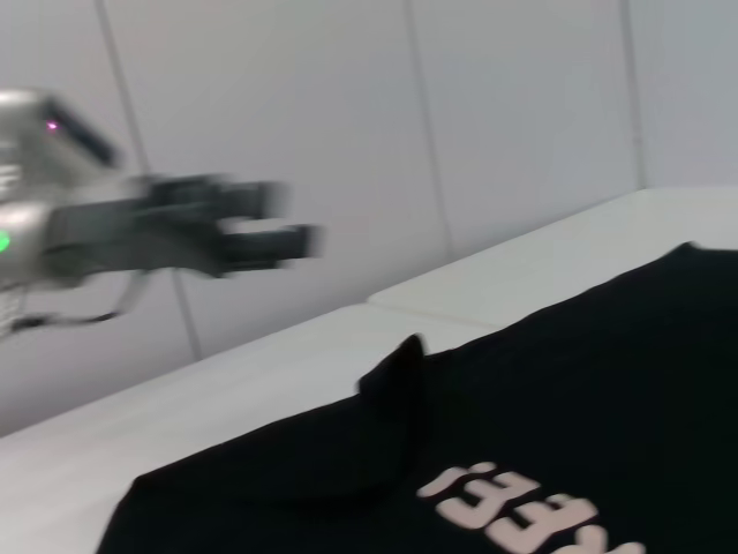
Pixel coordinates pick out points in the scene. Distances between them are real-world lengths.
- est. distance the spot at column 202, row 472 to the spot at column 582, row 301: 15.7 in
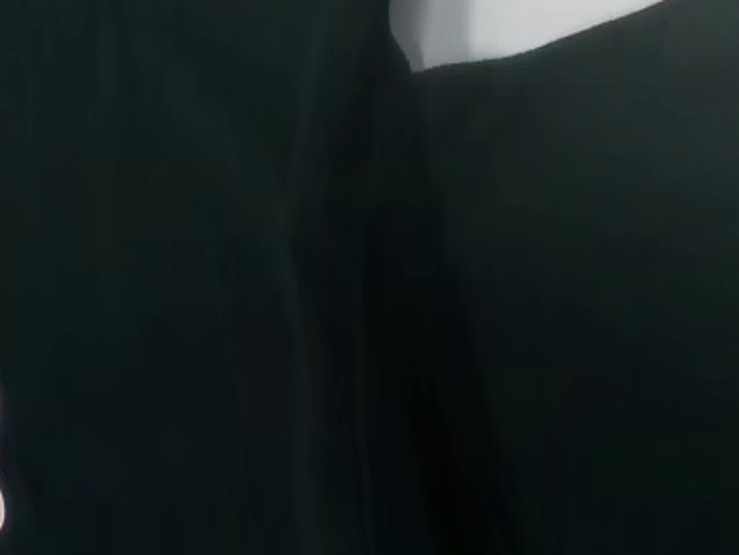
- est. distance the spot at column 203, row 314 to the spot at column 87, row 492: 2.2 in
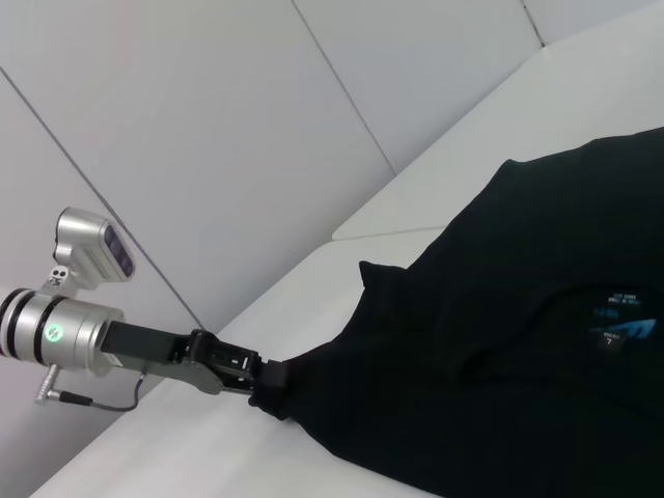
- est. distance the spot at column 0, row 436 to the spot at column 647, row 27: 39.4 in
